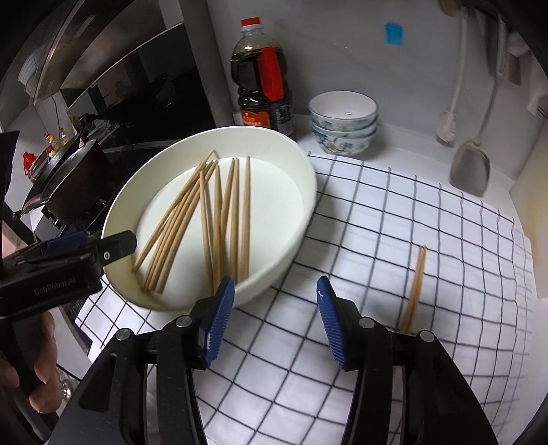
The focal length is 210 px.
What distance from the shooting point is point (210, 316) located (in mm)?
81

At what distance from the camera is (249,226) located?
258 millimetres

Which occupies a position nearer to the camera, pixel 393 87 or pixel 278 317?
pixel 278 317

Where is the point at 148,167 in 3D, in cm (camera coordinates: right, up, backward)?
(-21.2, 11.0, -29.5)

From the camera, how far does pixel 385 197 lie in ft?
0.923

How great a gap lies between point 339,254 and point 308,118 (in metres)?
0.302

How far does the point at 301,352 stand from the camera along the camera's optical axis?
0.623 ft

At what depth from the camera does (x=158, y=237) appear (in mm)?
270

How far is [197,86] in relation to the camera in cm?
32.8

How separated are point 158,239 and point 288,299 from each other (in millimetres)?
197

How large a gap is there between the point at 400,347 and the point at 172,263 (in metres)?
0.253

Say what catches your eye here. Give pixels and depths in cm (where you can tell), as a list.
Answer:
- wide white bowl (288, 253): 17.8 cm
- metal spatula (469, 168)
- dark sauce bottle (264, 82): 28.1 cm

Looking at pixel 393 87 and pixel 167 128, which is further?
pixel 167 128

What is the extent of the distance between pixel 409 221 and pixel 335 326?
0.249m

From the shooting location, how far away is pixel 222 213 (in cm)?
27.0

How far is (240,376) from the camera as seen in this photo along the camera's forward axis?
180mm

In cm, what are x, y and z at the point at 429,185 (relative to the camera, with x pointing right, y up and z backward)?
(24.9, 7.8, -26.8)

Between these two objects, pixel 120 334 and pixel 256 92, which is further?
pixel 256 92
